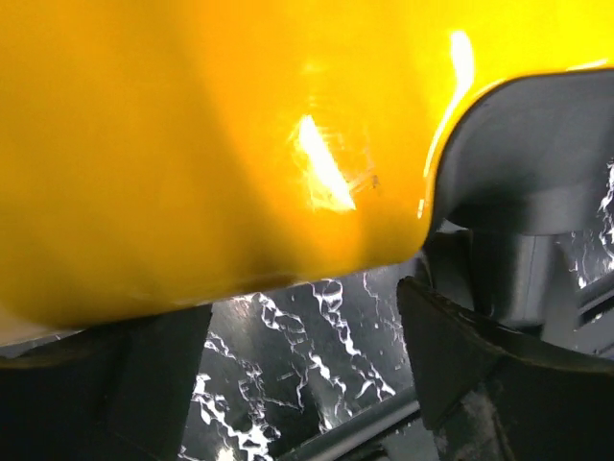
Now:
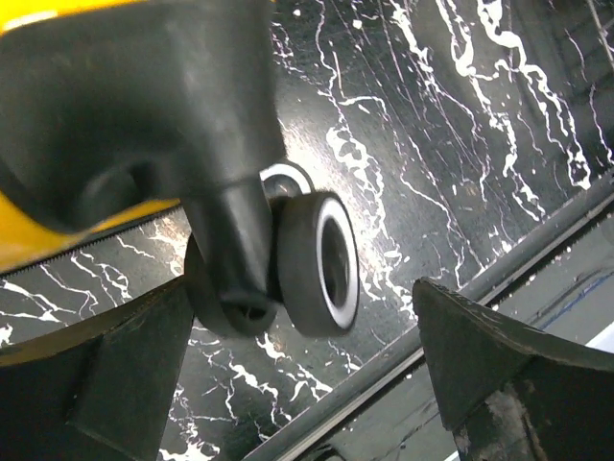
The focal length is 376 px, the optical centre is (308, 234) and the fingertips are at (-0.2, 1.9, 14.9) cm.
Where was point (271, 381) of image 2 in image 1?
[342, 376]
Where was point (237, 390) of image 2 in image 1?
[310, 380]
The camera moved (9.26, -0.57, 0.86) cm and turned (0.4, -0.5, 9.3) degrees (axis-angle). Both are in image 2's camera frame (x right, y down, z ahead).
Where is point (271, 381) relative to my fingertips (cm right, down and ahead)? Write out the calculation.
Match in image 1: (342, 376)
Lens distortion: small
Corrected for the turn = (342, 376) rotated by (-0.4, 0.5, -9.3) degrees = (368, 371)
Shift in x = 368 - 271 = 97 px
Pixels from centre = 368 - 308 = 60 px
Depth = (focal length * move right - pixels from centre * move ahead) / shift = (376 * 9.26 - 60 * 0.86) / 97 = (3481.76 - 51.6) / 97 = 3430.16 / 97 = 35.4 cm
Right of the camera: about -3.5 cm
Down from the camera: about 14.0 cm
Offset = (right, down, depth) - fingertips = (-3.5, 14.0, 35.4) - (-0.2, 1.9, 14.9) = (-3.3, 12.1, 20.5) cm
Between the fingers? no
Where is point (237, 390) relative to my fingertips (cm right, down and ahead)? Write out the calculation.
Match in image 1: (310, 380)
Lens distortion: small
Corrected for the turn = (310, 380) rotated by (-0.4, 0.5, -9.3) degrees = (337, 381)
Shift in x = 337 - 237 = 100 px
Pixels from centre = 337 - 308 = 29 px
Depth = (focal length * move right - pixels from centre * move ahead) / shift = (376 * 9.26 - 29 * 0.86) / 100 = (3481.76 - 24.94) / 100 = 3456.82 / 100 = 34.6 cm
Right of the camera: about -6.6 cm
Down from the camera: about 14.5 cm
Offset = (right, down, depth) - fingertips = (-6.6, 14.5, 34.6) - (-0.2, 1.9, 14.9) = (-6.4, 12.6, 19.7) cm
Between the fingers? no
